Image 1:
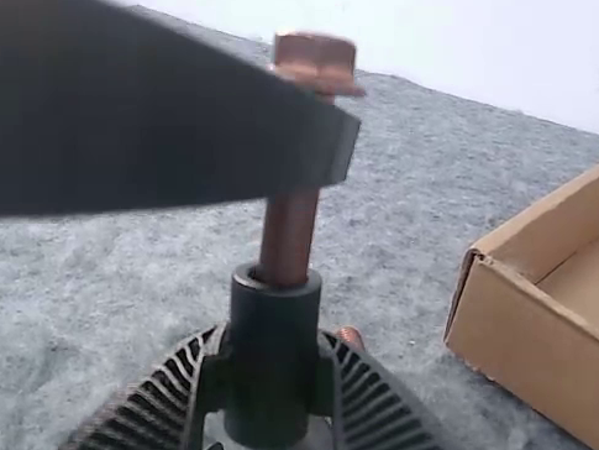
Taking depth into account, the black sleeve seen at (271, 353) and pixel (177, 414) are two centimetres apart.
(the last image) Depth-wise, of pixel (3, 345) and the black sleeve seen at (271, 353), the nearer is the black sleeve seen at (271, 353).
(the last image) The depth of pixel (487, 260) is seventeen centimetres.
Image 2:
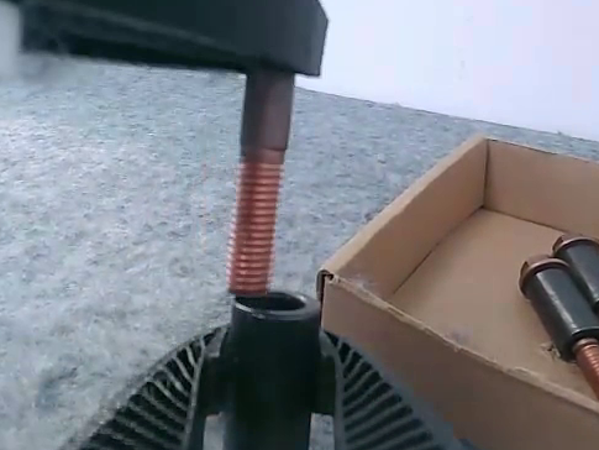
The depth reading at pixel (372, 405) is ten centimetres.
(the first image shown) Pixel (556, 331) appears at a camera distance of sixteen centimetres.
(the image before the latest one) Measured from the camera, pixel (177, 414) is ten centimetres away.
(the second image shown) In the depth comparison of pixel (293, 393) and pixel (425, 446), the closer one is pixel (425, 446).
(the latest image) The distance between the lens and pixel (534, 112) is forty-two centimetres.
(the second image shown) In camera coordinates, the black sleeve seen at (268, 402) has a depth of twelve centimetres.
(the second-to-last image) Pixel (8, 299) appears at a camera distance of twenty-two centimetres.
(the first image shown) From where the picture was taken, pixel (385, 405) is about ten centimetres away.
